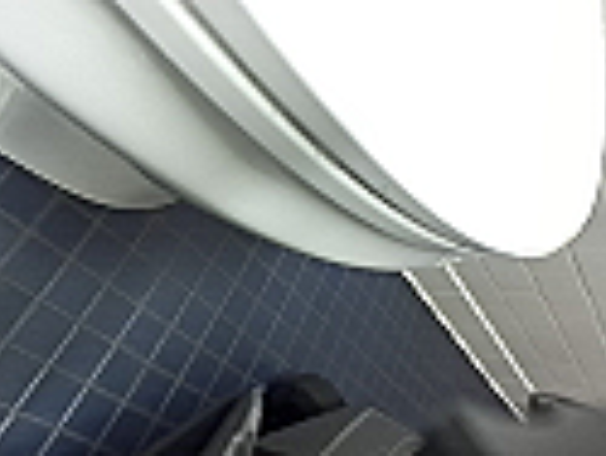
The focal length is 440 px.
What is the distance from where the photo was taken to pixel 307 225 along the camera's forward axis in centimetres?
19.9

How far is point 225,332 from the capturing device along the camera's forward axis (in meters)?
0.643

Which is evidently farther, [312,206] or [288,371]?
[288,371]

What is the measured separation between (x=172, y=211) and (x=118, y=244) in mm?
86

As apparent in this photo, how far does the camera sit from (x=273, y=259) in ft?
2.353

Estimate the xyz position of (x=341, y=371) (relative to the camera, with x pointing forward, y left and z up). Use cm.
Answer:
(81.3, -7.4, -27.1)

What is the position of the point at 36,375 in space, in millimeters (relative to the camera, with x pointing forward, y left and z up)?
(470, 290, -161)

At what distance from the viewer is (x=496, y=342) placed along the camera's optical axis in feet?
3.486

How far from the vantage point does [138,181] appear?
0.471 meters

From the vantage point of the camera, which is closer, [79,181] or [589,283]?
[79,181]

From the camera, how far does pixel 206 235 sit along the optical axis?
24.85 inches

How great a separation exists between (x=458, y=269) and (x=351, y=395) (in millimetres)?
336

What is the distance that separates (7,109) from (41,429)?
13.23 inches

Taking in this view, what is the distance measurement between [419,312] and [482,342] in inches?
8.46

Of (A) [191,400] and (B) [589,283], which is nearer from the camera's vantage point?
(A) [191,400]

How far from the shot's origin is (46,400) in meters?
0.475

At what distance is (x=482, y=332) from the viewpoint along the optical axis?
1050 millimetres
